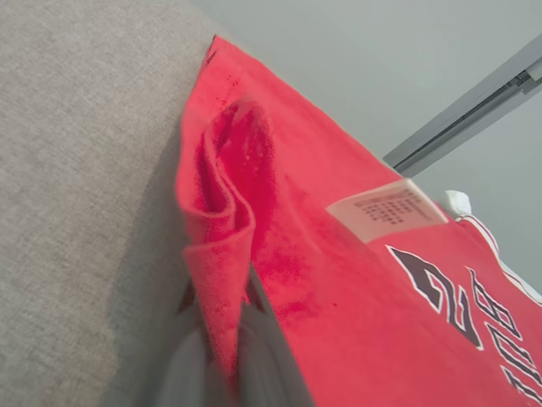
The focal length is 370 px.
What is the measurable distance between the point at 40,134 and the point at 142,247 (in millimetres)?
53

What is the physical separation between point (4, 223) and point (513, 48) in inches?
24.27

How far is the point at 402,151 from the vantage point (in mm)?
630

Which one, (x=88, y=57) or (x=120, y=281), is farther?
(x=88, y=57)

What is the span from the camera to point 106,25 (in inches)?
7.21

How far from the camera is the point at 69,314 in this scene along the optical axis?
0.309 feet

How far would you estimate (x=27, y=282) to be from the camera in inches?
3.62

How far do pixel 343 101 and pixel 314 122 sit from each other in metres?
0.35

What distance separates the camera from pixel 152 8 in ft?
0.76

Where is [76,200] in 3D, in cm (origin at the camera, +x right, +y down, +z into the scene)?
(-6.3, -0.1, 11.4)

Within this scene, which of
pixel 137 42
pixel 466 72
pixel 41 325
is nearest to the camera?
pixel 41 325

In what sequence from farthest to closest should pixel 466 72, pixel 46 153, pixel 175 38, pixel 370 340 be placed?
pixel 466 72 → pixel 175 38 → pixel 370 340 → pixel 46 153

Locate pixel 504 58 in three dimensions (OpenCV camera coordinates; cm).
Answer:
(31.3, -19.5, 52.9)

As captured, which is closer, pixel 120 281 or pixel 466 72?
pixel 120 281

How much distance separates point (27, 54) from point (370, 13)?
469 mm

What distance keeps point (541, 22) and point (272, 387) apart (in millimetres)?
611

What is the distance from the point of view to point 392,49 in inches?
20.78

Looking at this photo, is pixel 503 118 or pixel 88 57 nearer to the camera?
pixel 88 57

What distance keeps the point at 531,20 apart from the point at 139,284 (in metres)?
0.59

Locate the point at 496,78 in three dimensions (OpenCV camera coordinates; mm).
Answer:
(313, -174, 548)

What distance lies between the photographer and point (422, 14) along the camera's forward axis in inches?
19.62

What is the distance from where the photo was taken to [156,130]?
6.17 inches

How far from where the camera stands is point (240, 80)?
22.0 cm
